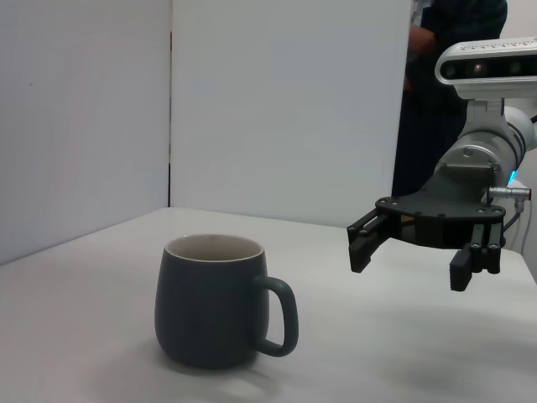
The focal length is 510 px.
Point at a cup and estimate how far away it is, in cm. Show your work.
Pixel: (211, 306)
Opposite edges: (156, 301), (294, 301)
Size in the image = 294 − 156 = 138 px
Real size ≈ 11.0 cm
Depth = focal length × real size ÷ size in the image = 510 × 11.0 ÷ 138 = 40.7 cm
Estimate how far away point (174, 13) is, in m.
0.873
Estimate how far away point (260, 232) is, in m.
0.806
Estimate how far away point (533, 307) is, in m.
0.553
